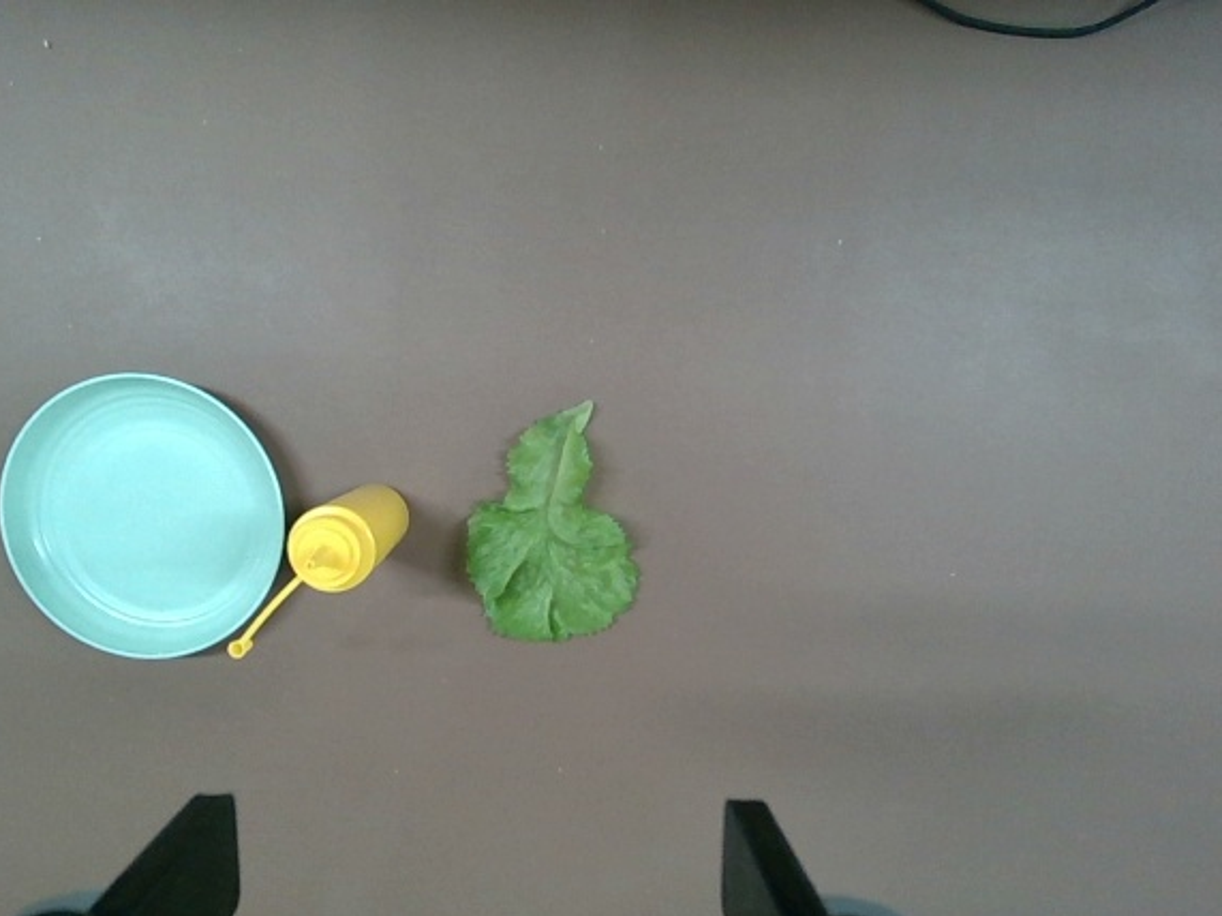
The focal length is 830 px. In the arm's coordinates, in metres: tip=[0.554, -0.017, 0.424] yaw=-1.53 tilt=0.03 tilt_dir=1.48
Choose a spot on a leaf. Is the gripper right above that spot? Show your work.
Leaf: pixel (548, 561)
Where the gripper would land: (537, 536)
Gap right in the image ≈ 0.007 m
Gap up in the image ≈ -0.018 m
Image right, in the arm's axes = (cos(yaw), sin(yaw)) = (cos(-1.53), sin(-1.53)) = (0.041, -0.999)
Image up, in the arm's axes = (-sin(yaw), cos(yaw)) = (0.999, 0.041)
Move = gap right × image right + gap up × image up = 0.007 × (0.041, -0.999) + (-0.018) × (0.999, 0.041) = (-0.018, -0.008) m
New position = tip + move = (0.554, -0.017) + (-0.018, -0.008) = (0.536, -0.025) m
Length of the move = √((-0.018)² + (-0.008)²) = 0.01970 m
Lined up (within 0.02 m)? 0.01970 < 0.02, so yes
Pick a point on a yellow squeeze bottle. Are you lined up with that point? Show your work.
Yellow squeeze bottle: pixel (345, 536)
Where the gripper would land: (537, 536)
Gap right in the image ≈ -0.098 m
Gap up in the image ≈ 0.019 m
Image right, in the arm's axes = (cos(yaw), sin(yaw)) = (cos(-1.53), sin(-1.53)) = (0.041, -0.999)
Image up, in the arm's axes = (-sin(yaw), cos(yaw)) = (0.999, 0.041)
Move = gap right × image right + gap up × image up = -0.098 × (0.041, -0.999) + 0.019 × (0.999, 0.041) = (0.015, 0.099) m
New position = tip + move = (0.554, -0.017) + (0.015, 0.099) = (0.569, 0.082) m
Length of the move = √(0.015² + 0.099²) = 0.100 m
Lined up (within 0.02 m)? 0.100 ≥ 0.02, so no
